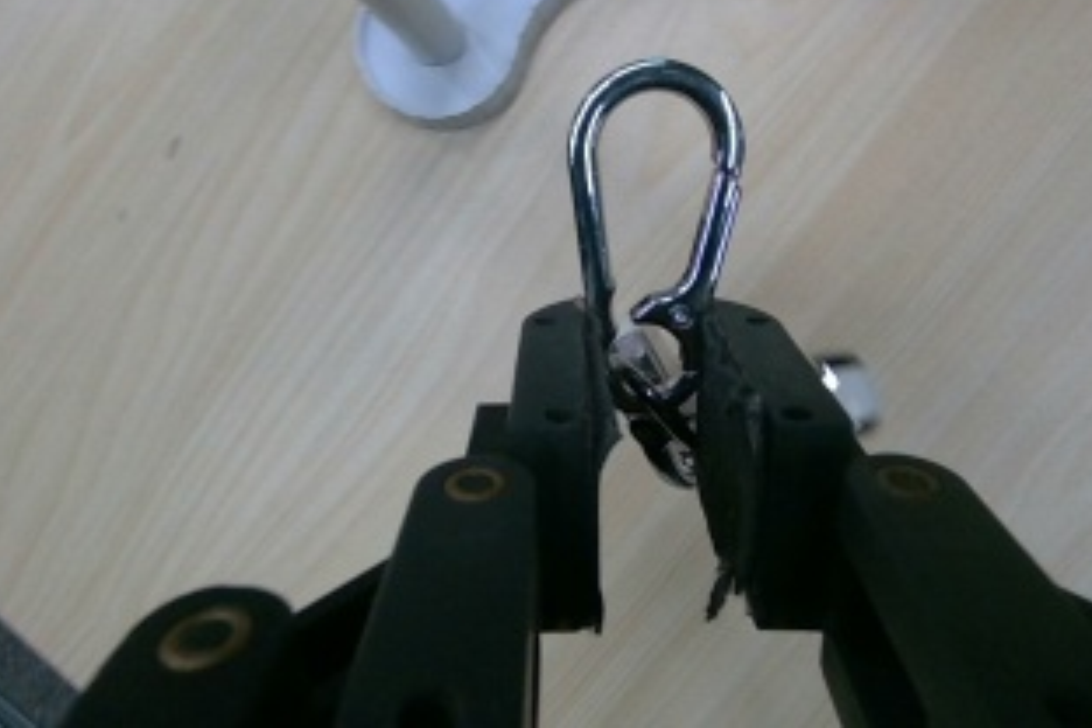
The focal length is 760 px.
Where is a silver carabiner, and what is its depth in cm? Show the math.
Pixel: (652, 393)
Endpoints: (632, 417), (664, 61)
Size in the image = √((664 − 632)² + (417 − 61)²) = 357 px
Actual size ≈ 5.7 cm
Depth = focal length × actual size ÷ size in the image = 760 × 5.7 ÷ 357 = 12.1 cm
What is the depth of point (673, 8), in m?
0.27
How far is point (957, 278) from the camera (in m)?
0.26
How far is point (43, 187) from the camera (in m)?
0.29
